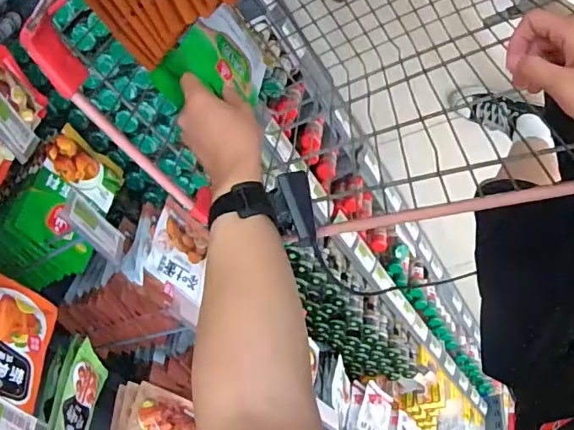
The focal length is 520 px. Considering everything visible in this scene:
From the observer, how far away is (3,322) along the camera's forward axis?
510 mm

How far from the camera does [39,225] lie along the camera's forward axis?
2.192ft

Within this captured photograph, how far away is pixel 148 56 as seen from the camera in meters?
0.563

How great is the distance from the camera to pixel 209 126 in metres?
0.514

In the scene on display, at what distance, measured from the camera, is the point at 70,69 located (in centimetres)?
45.9

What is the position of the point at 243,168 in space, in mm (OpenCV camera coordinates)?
(-42, -44, 494)

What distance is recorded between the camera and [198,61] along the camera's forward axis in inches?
22.04

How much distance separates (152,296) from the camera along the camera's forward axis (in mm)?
740

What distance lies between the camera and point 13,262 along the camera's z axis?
73.2 centimetres

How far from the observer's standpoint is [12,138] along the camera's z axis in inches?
20.04
